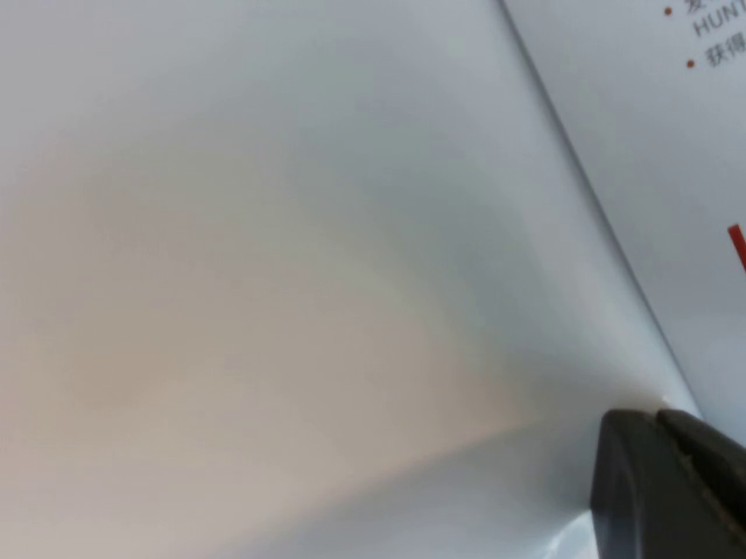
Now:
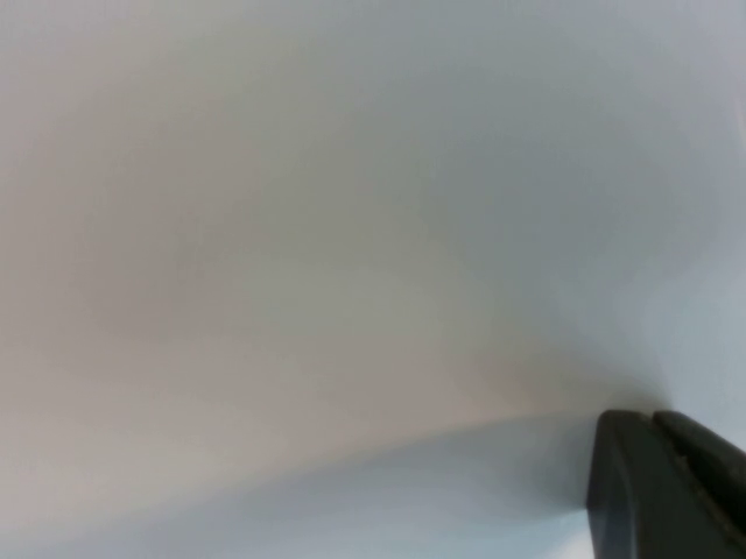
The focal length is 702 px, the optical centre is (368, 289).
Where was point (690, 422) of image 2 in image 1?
on the gripper
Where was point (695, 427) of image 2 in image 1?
on the gripper
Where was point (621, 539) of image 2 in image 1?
on the gripper
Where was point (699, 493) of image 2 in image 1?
on the gripper
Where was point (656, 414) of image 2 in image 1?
on the gripper
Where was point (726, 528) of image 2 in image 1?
on the gripper
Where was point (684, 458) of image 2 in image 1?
on the gripper
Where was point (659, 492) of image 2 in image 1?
on the gripper
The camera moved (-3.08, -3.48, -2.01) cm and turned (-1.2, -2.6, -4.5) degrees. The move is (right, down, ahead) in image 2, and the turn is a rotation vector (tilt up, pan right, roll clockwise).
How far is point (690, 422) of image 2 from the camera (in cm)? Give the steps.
Same point in image 1: it moves with the camera, so can't triangulate
Depth: about 10.7 cm
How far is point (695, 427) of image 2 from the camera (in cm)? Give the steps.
Same point in image 1: it moves with the camera, so can't triangulate
Depth: about 10.3 cm
